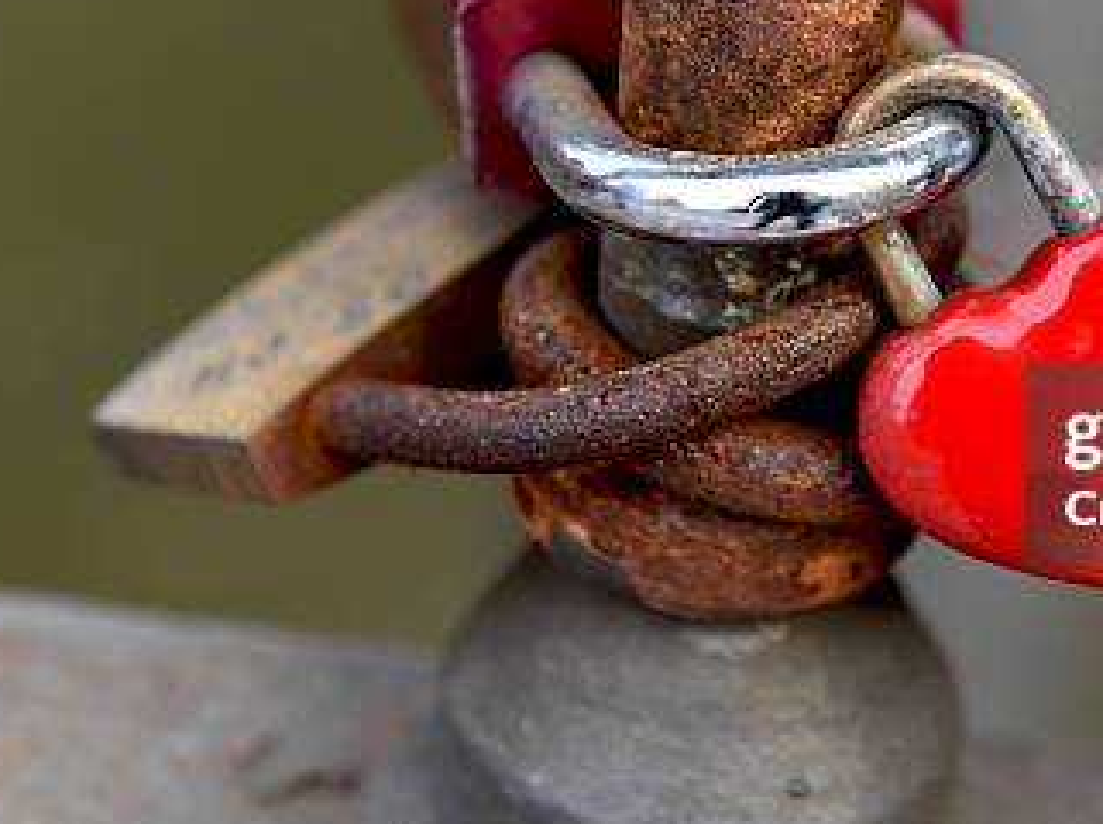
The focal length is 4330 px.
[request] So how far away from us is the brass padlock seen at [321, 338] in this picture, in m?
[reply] I'd estimate 0.334 m.
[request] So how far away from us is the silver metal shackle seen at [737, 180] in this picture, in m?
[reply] I'd estimate 0.295 m.
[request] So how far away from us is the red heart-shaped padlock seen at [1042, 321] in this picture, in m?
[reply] I'd estimate 0.303 m.
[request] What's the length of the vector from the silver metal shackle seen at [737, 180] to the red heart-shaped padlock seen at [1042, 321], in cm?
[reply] Around 2.5 cm, point to point.
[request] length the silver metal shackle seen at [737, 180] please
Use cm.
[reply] Maybe 3.0 cm.
